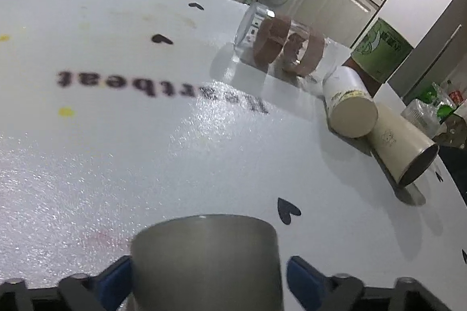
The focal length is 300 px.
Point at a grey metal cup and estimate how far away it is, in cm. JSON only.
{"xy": [207, 276], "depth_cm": 10.8}
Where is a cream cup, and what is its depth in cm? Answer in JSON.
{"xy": [351, 104], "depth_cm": 31.6}
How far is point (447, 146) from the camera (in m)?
1.25
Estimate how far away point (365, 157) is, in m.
0.35
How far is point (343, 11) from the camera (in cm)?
178.4
